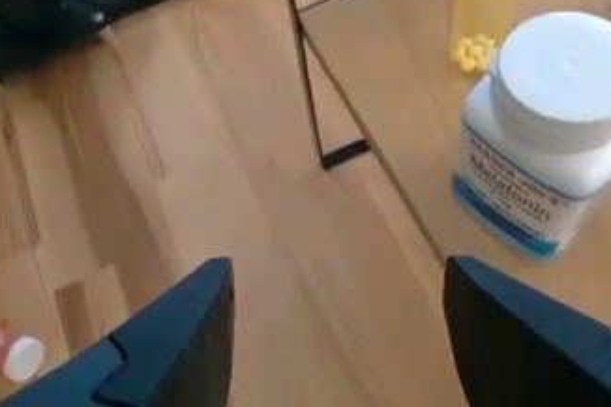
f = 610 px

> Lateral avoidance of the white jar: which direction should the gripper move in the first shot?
left
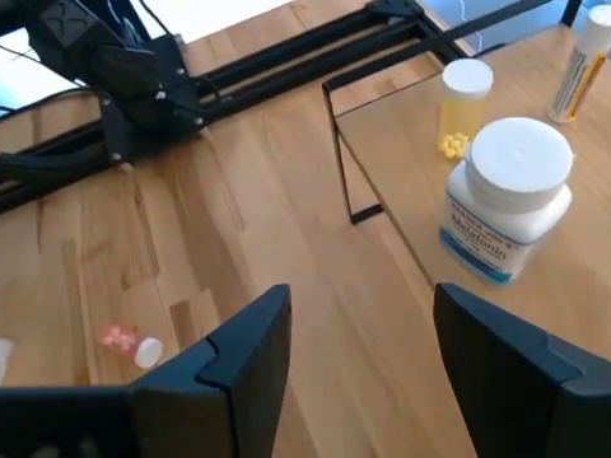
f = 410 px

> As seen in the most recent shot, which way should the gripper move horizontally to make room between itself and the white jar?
left
